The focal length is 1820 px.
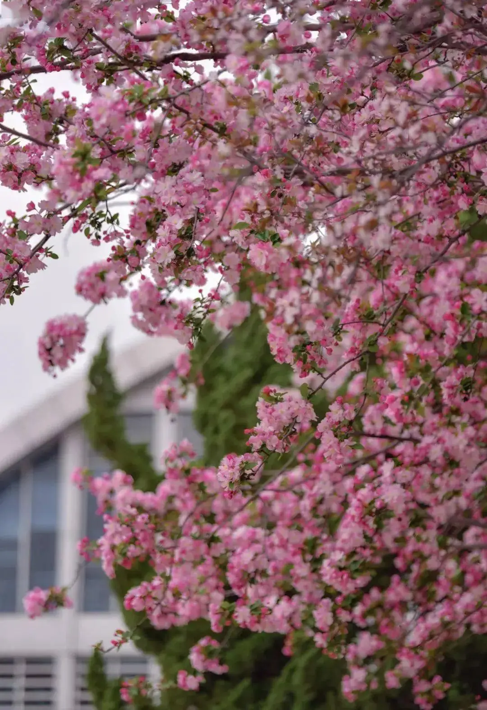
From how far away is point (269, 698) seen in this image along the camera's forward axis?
11.4 meters

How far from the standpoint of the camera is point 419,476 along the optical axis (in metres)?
8.04

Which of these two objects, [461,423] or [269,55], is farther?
[461,423]

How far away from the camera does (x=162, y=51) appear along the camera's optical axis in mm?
4793

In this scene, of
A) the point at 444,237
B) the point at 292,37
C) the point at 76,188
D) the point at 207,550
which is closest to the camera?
the point at 76,188

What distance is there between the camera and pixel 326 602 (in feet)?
28.1

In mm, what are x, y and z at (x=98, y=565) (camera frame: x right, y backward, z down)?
(-1499, -18719, 2168)

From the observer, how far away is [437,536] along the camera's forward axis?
8719 mm

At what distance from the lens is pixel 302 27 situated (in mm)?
5137

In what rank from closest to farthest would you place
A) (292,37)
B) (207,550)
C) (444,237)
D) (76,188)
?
1. (76,188)
2. (292,37)
3. (444,237)
4. (207,550)

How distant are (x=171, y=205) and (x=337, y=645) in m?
3.34

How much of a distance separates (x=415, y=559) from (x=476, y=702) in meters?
0.92

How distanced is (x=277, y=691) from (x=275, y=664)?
3.69 feet

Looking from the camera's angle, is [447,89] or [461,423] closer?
[447,89]

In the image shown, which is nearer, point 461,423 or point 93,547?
point 461,423

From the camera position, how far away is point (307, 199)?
6.29 meters

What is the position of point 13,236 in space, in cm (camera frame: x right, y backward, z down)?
(-76, -603, -39)

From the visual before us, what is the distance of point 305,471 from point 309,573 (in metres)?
1.01

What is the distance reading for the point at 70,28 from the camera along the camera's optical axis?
18.3 ft

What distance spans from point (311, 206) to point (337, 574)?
10.9 ft

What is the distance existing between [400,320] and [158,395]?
144 inches

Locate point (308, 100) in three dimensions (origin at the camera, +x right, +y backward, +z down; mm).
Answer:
(210, -5891, -826)

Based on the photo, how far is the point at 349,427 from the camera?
6.33 m
